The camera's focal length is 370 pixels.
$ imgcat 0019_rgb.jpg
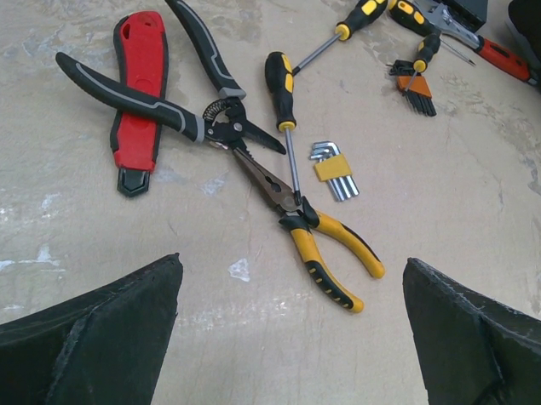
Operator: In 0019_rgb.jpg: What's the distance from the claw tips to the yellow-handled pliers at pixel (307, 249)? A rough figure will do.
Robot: My estimate: 6 inches.
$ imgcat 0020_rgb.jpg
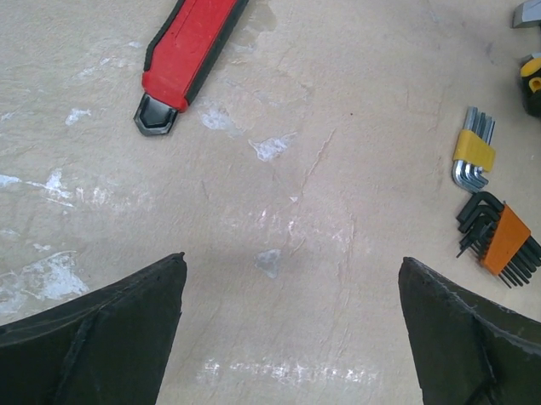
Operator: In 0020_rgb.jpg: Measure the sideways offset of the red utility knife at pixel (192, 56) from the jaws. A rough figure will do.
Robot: That's 2 inches left.
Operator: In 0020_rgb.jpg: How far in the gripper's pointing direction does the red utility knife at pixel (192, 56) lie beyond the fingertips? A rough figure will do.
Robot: It's 4 inches.
